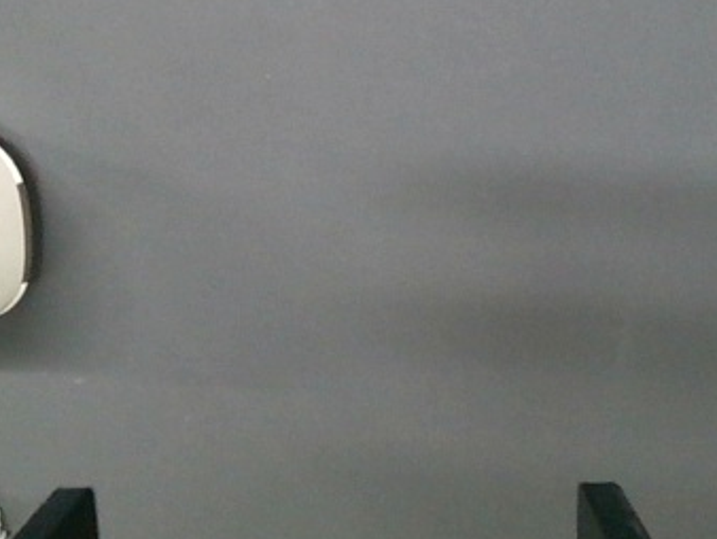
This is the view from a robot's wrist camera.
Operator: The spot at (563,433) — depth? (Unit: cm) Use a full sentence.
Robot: In this image, the depth of the spot at (563,433) is roughly 58.0cm.
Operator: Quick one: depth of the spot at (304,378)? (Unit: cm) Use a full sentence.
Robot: The spot at (304,378) has a depth from the camera of 58.4cm.
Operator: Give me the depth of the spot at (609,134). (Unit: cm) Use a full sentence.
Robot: From the viewpoint of this photo, the spot at (609,134) is 50.2cm away.
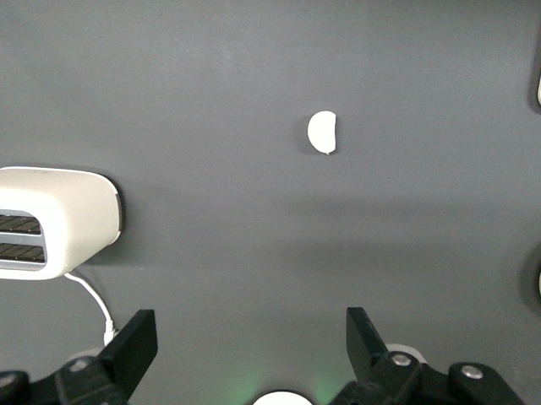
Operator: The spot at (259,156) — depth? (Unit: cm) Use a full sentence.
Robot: In this image, the depth of the spot at (259,156) is roughly 54.9cm.
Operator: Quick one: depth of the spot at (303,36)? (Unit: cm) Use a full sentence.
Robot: The spot at (303,36) has a depth from the camera of 49.5cm.
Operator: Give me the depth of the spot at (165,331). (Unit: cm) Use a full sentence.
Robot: From the viewpoint of this photo, the spot at (165,331) is 65.5cm away.
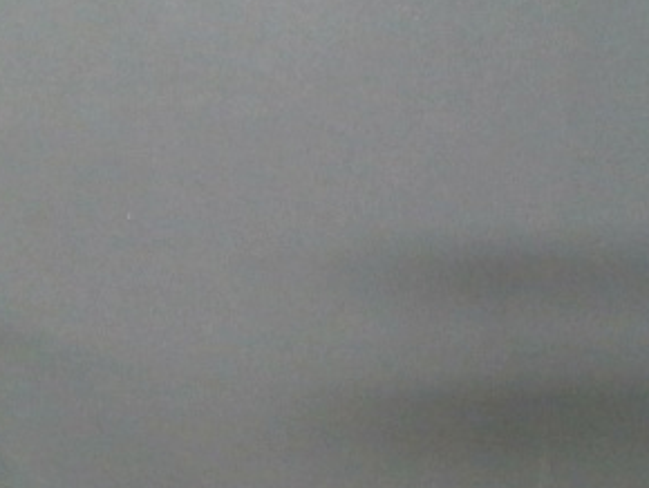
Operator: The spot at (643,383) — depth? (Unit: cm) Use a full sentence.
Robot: In this image, the depth of the spot at (643,383) is roughly 50.7cm.
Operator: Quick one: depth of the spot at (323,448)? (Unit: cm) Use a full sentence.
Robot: The spot at (323,448) has a depth from the camera of 52.7cm.
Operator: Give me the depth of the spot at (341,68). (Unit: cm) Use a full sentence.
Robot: From the viewpoint of this photo, the spot at (341,68) is 47.8cm away.
